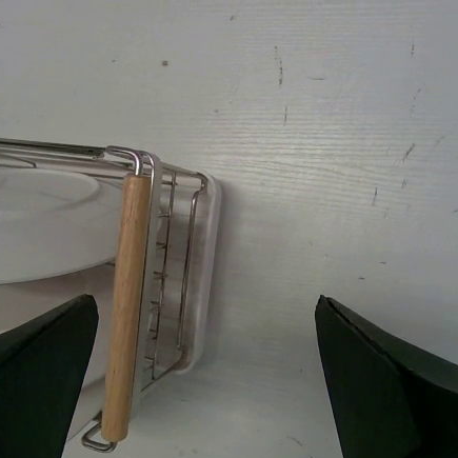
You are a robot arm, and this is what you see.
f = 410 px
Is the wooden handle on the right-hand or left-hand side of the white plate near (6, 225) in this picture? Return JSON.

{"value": "right"}

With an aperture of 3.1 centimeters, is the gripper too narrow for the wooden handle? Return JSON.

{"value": false}

